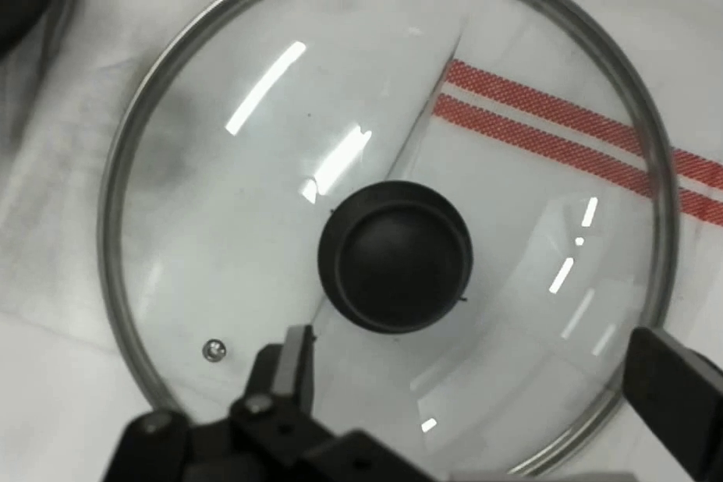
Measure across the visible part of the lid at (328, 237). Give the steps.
Real size ≈ 25.3 cm
Opposite edges: (100, 237), (676, 237)
Size in pixels = 676 - 100 = 576 px
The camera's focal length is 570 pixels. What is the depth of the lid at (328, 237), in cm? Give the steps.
Distance = focal length * real size / size in pixels = 570 * 25.3 / 576 = 25.0 cm
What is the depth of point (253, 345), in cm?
26.0
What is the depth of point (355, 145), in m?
0.247
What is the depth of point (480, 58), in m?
0.242
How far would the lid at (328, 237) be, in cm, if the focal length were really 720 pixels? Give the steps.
Distance = focal length * real size / size in pixels = 720 * 25.3 / 576 = 31.6 cm
